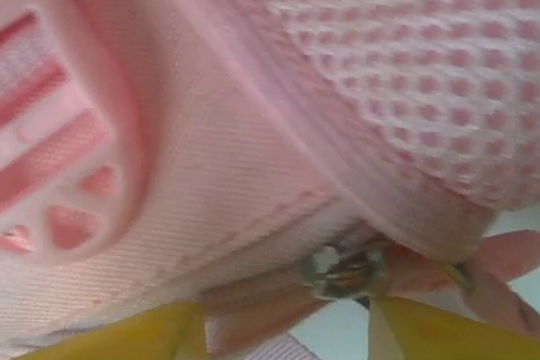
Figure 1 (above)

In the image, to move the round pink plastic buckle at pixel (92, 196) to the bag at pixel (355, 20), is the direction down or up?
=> Up
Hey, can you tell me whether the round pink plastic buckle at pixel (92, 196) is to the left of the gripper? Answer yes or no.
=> Yes
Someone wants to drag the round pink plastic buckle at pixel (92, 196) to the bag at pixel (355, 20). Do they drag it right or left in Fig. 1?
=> Right
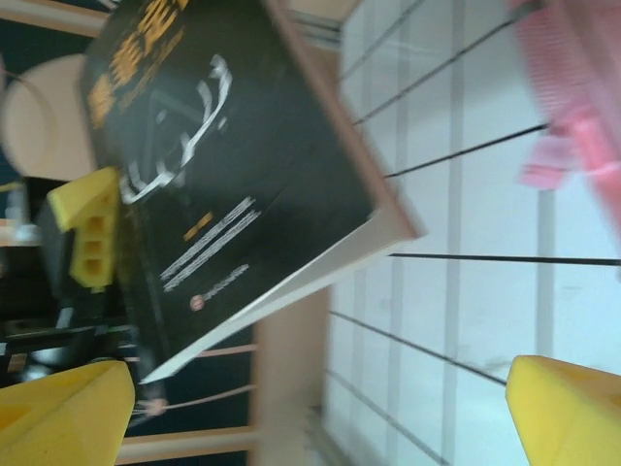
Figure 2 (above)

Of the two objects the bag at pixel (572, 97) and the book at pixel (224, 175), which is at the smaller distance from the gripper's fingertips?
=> The book
